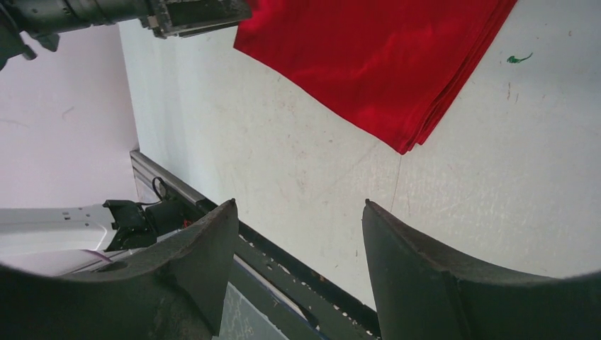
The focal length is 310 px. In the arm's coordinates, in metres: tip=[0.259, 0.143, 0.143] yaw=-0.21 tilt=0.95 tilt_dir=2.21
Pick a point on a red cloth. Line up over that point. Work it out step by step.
Red cloth: at (383, 56)
Spot straight below the gripper: (423, 153)
Gap right in the picture ~ -0.040 m
Gap up in the picture ~ 0.071 m
Picture right, in the arm's axes = (cos(yaw), sin(yaw)) = (cos(-0.21), sin(-0.21)) = (0.978, -0.208)
Picture up, in the arm's axes = (-sin(yaw), cos(yaw)) = (0.208, 0.978)
Move = gap right * picture right + gap up * picture up = -0.040 * (0.978, -0.208) + 0.071 * (0.208, 0.978) = (-0.024, 0.078) m
New position = tip + move = (0.259, 0.143) + (-0.024, 0.078) = (0.235, 0.221) m
Distance to move = sqrt((-0.024)**2 + 0.078**2) = 0.082 m
Lined up before the move (within 0.02 m)? 0.082 >= 0.02, so no
